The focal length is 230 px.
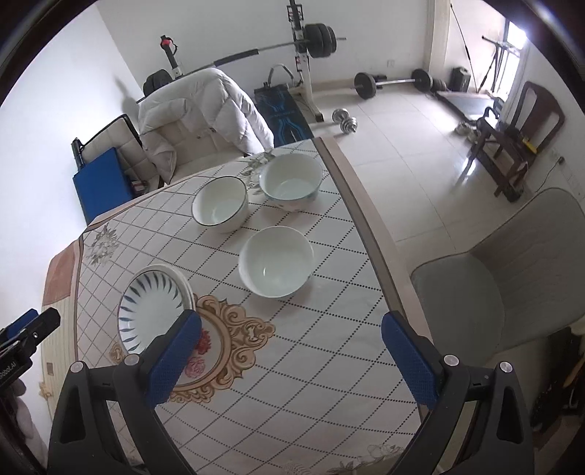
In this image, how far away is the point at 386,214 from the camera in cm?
120.0

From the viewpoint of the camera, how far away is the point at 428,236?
1.10m

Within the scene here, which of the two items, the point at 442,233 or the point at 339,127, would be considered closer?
the point at 442,233

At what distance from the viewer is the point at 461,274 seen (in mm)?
570

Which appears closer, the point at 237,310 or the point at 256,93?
the point at 237,310

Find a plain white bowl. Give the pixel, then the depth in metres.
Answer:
(276, 261), 0.391 metres

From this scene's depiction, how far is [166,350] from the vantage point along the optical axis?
7.4cm

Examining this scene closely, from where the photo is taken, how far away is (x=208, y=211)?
1.453 ft

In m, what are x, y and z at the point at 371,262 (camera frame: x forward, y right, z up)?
(0.365, 0.137, -0.024)

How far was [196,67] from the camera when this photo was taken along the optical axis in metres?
1.33

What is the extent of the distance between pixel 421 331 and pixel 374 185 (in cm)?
116.7

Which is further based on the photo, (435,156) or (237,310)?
(435,156)

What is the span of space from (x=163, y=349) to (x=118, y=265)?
54.4 centimetres

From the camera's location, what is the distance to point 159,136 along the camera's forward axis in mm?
831

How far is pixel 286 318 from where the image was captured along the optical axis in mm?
348

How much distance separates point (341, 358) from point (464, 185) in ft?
5.21

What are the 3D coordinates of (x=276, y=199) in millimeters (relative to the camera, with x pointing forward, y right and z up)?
(370, -23, 81)

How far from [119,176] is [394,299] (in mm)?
1231
